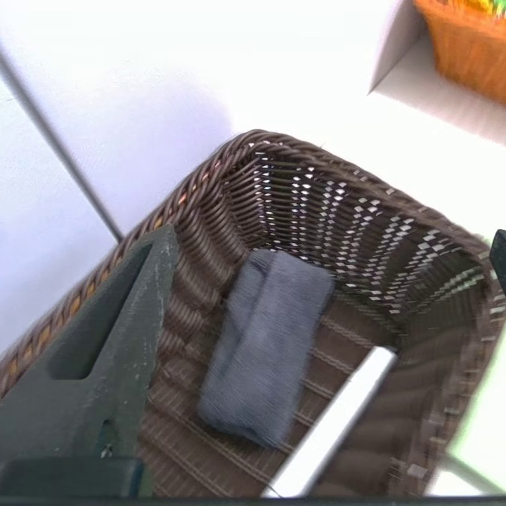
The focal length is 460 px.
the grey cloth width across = 2.2 in
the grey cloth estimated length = 4.4 in
